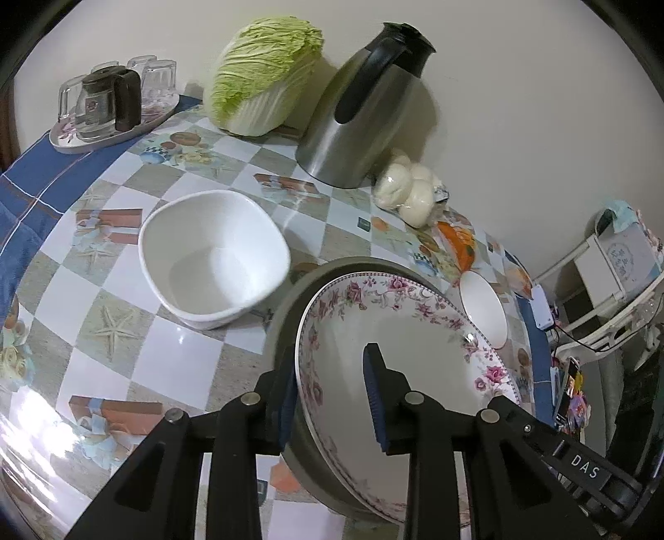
- Camera distance of the point at (457,242)?
- about 39.9 cm
- Camera distance of the point at (376,234)?
- about 35.1 cm
- Camera distance of the point at (224,306)?
- about 21.2 cm
